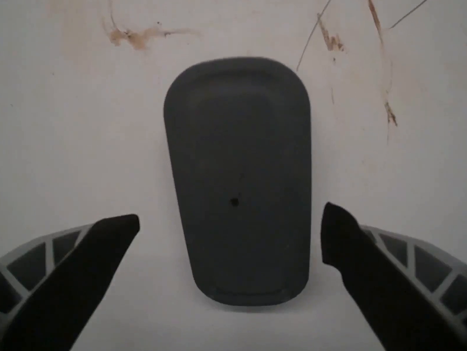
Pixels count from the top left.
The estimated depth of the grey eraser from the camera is 12.0 cm.
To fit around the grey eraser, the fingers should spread 5.9 cm.
